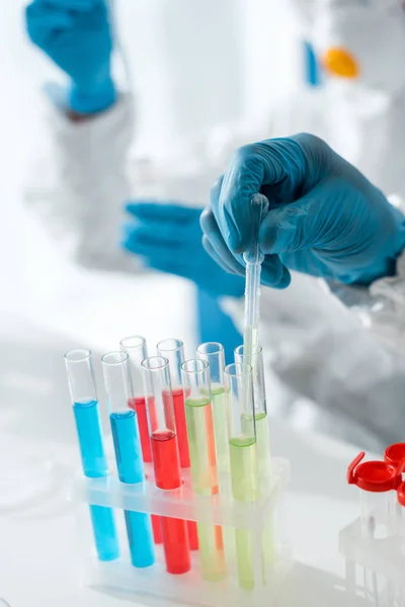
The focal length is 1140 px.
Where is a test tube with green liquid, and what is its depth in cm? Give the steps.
Position in the image: (261, 445)
Edges: (253, 348), (265, 579)
Size in the image = √((265 - 253)² + (579 - 348)²) = 231 px
Physical size ≈ 12.1 cm
Distance = focal length · physical size / size in the image = 1140 · 12.1 / 231 = 59.7 cm
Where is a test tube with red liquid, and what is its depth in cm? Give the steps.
Position in the image: (165, 457)
Edges: (153, 356), (179, 573)
Size in the image = √((179 - 153)² + (573 - 356)²) = 219 px
Physical size ≈ 11.5 cm
Distance = focal length · physical size / size in the image = 1140 · 11.5 / 219 = 59.9 cm
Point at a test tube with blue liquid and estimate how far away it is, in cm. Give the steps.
Position in the image: (128, 450)
Edges: (113, 353), (144, 566)
Size in the image = √((144 - 113)² + (566 - 353)²) = 215 px
Physical size ≈ 11.4 cm
Distance = focal length · physical size / size in the image = 1140 · 11.4 / 215 = 60.4 cm
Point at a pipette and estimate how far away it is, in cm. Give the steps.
Position in the image: (253, 279)
Edges: (247, 364), (259, 194)
Size in the image = √((259 - 247)² + (364 - 194)²) = 170 px
Physical size ≈ 8.9 cm
Distance = focal length · physical size / size in the image = 1140 · 8.9 / 170 = 59.7 cm
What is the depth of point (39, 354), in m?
0.876
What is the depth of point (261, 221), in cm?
60.0
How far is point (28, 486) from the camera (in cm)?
71.2
